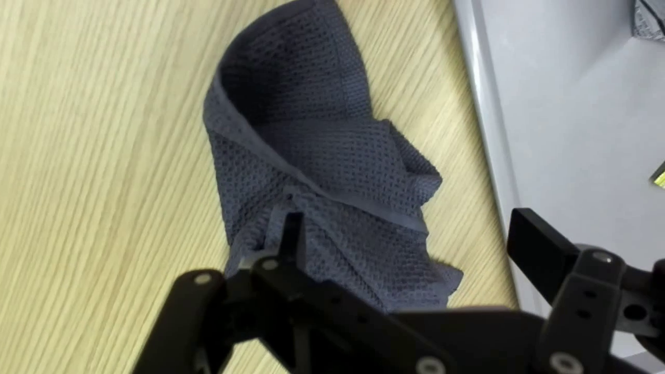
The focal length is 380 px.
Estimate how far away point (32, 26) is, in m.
0.232
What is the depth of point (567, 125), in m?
0.263
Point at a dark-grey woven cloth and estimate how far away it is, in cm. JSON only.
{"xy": [315, 160], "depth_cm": 22.7}
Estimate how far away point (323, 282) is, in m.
0.101
